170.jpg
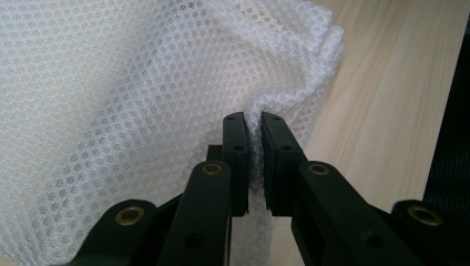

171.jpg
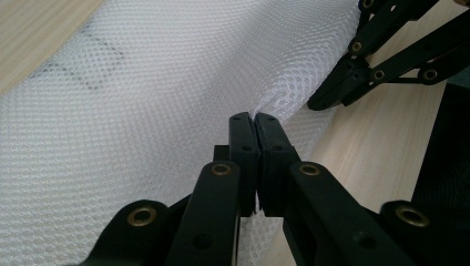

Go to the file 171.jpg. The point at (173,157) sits 146 mm from the camera.
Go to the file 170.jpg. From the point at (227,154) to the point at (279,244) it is 65 mm.
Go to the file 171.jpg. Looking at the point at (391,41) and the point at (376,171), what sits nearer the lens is the point at (376,171).
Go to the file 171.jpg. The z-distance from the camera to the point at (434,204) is 183 mm.
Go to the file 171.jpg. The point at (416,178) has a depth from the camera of 167 mm.
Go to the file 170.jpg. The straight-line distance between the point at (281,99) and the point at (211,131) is 34 mm.
